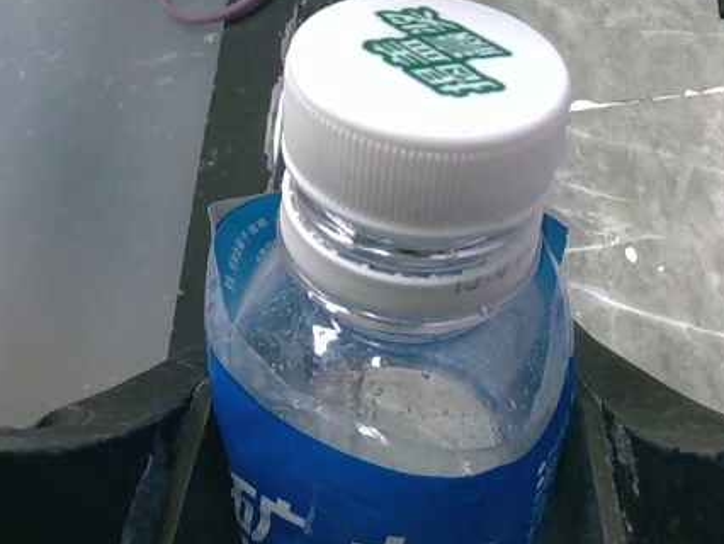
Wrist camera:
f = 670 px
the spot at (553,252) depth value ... 9.5 cm.
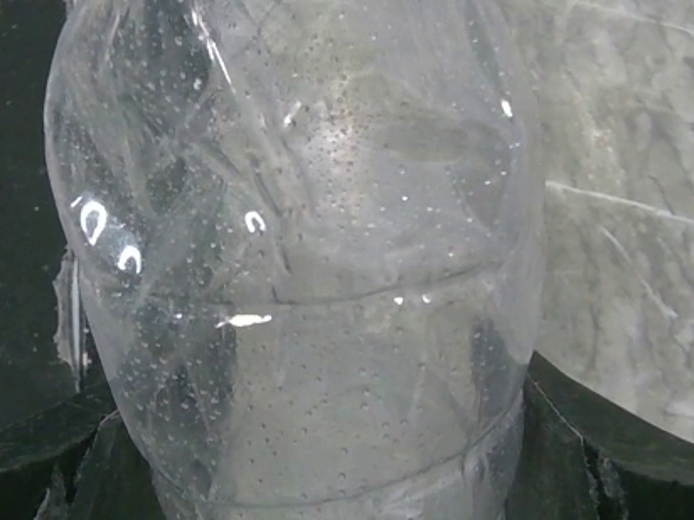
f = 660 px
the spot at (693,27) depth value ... 26.3 cm.
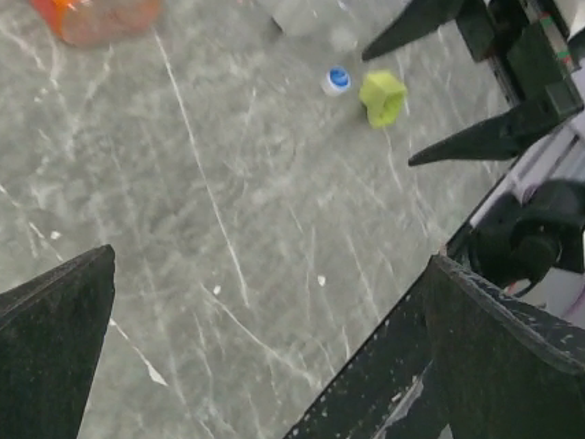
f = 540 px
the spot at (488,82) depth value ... 71.9 cm.
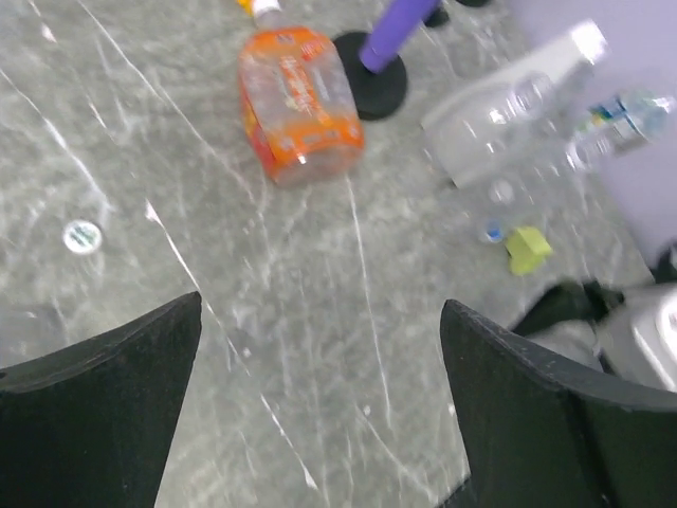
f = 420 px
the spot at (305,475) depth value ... 40.3 cm.
